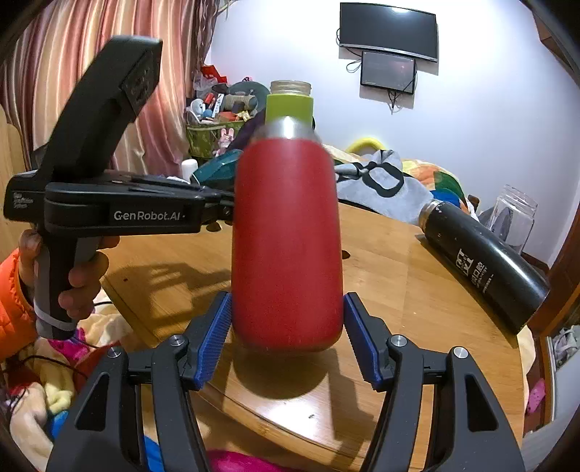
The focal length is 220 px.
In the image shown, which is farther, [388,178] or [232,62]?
[232,62]

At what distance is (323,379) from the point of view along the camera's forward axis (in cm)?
11.8

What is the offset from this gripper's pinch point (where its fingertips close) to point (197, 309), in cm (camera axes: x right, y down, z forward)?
(-6.9, 1.7, 3.1)

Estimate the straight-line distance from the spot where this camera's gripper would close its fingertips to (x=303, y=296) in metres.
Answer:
0.036

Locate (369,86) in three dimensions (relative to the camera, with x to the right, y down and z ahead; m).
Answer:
(0.628, -1.142, 1.279)

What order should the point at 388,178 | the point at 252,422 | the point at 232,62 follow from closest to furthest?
the point at 252,422 → the point at 388,178 → the point at 232,62

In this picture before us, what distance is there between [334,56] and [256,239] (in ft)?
6.179

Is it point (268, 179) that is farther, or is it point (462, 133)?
point (462, 133)

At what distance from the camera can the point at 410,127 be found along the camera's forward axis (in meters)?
1.318

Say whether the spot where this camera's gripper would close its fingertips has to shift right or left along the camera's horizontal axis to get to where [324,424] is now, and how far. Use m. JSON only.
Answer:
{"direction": "right", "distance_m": 0.021}

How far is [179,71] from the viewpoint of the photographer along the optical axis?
1.428 m

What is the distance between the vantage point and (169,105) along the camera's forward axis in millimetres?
1438

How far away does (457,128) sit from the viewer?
1.108 m

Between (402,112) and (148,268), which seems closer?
(148,268)

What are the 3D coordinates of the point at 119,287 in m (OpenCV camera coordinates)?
(-0.158, 0.044, 0.169)

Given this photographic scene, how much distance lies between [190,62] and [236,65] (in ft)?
1.515

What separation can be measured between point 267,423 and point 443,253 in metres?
0.273

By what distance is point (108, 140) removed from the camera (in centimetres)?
8.4

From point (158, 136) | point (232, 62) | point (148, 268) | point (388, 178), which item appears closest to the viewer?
point (148, 268)

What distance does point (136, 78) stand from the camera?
0.074 metres

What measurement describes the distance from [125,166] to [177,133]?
53.1 cm

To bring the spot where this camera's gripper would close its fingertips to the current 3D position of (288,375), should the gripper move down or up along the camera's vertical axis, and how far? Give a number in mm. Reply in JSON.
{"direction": "down", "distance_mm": 46}

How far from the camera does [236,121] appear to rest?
1536mm

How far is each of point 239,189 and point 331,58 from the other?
1859 millimetres

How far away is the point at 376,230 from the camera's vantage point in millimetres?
287

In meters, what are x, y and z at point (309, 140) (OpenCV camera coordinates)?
(0.014, -0.055, 0.114)

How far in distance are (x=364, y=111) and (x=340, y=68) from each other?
40.0 centimetres
